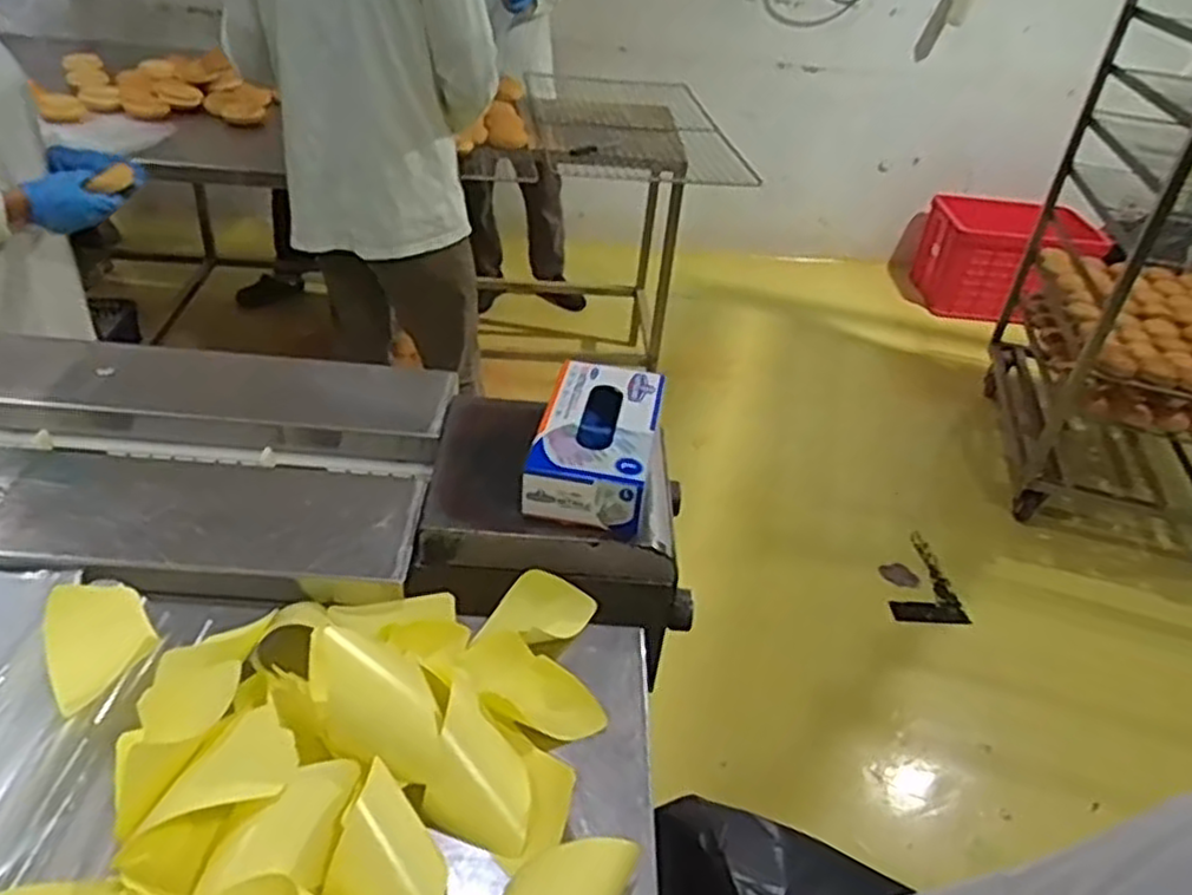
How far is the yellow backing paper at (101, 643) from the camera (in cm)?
72.9
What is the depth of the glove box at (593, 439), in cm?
95.6
